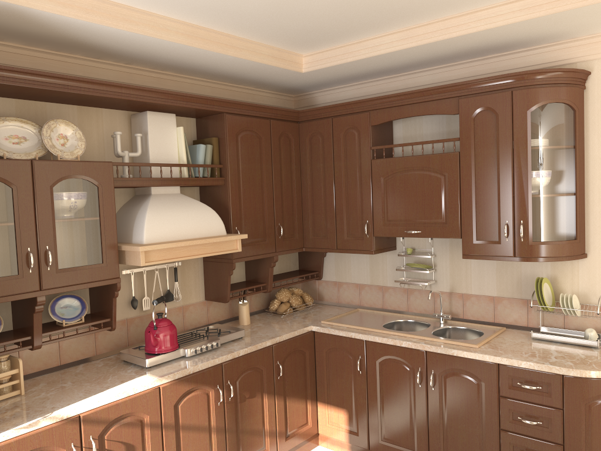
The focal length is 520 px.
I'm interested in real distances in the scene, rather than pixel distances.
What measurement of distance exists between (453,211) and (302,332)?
1232mm

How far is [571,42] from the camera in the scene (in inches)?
113

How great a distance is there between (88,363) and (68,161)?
44.1 inches

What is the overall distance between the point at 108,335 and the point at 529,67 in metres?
2.88

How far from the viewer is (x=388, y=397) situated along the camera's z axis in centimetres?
313

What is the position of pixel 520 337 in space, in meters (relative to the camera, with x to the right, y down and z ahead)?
(1.26, 0.65, 2.99)

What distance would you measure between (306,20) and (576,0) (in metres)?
1.26

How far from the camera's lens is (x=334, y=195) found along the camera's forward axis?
3.64 m

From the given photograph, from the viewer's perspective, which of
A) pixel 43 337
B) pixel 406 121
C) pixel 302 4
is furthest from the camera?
pixel 406 121

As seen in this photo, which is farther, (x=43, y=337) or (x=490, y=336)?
(x=490, y=336)

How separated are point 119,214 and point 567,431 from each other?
102 inches

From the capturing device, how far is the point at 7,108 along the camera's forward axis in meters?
2.57

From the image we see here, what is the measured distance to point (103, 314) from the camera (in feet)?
9.20

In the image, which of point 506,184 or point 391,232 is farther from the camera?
point 391,232

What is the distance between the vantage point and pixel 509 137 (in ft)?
9.34

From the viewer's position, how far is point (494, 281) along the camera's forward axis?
326cm

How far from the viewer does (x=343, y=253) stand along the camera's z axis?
4.00 m

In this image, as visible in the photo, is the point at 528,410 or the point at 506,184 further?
the point at 506,184

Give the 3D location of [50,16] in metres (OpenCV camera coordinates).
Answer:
(-1.05, -0.88, 2.19)

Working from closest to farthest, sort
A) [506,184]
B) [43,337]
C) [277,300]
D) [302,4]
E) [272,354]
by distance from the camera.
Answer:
[302,4] < [43,337] < [506,184] < [272,354] < [277,300]

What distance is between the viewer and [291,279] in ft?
12.7

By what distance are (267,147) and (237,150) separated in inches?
11.1

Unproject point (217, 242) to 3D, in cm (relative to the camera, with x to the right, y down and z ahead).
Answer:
(-49, 10, 306)
